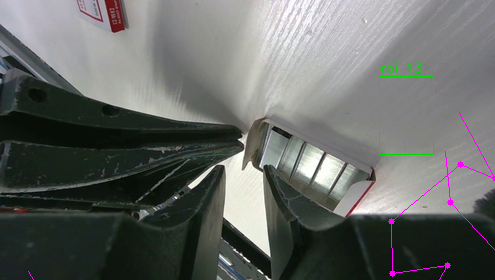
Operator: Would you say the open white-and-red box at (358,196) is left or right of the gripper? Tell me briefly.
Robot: Right, judging by the image.
